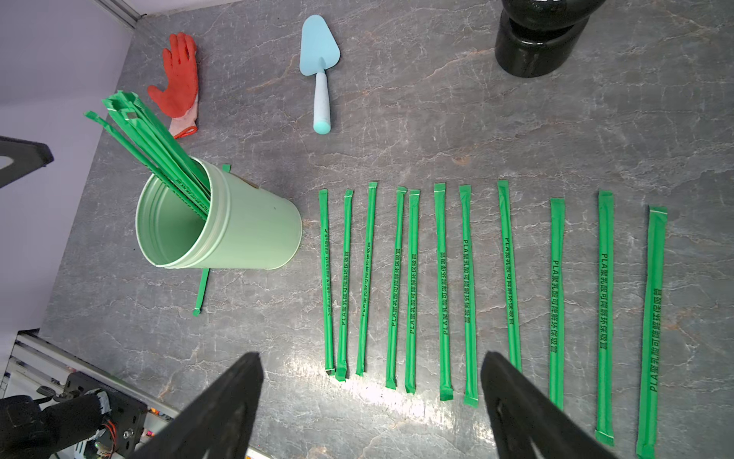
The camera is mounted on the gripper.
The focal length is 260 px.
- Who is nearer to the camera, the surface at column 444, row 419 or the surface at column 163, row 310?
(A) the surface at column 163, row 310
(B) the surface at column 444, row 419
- B
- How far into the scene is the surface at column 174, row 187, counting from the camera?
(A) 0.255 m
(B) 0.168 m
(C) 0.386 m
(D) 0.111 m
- A
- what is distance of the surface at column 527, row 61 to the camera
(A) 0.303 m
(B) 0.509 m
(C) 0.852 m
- A
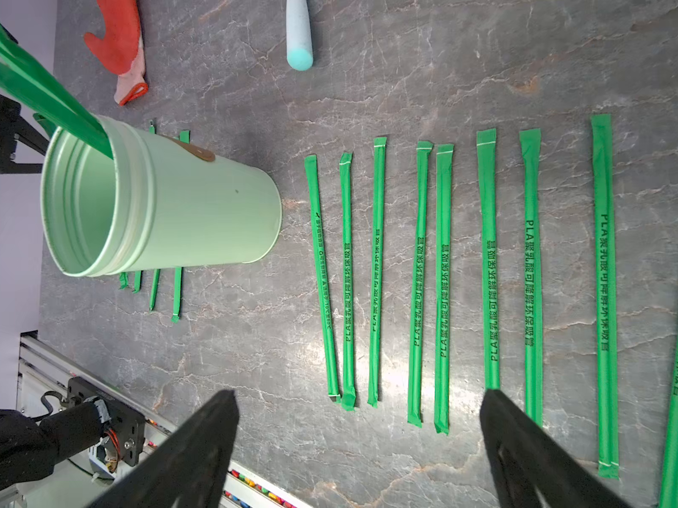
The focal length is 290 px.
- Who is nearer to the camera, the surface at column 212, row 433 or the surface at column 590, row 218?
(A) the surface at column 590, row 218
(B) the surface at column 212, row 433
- B
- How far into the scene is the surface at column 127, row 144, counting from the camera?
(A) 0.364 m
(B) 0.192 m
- B
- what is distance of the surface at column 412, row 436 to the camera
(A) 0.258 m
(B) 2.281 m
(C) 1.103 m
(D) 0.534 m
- A
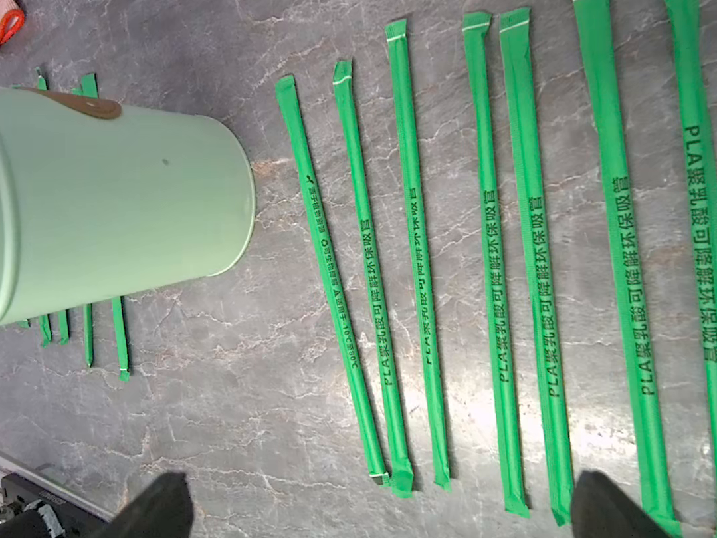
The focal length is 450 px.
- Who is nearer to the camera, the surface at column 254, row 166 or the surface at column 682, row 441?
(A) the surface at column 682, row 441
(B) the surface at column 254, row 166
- A
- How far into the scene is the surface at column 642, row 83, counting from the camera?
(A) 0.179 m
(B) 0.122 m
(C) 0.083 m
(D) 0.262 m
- A
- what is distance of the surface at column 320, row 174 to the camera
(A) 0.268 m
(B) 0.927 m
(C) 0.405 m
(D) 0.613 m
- A
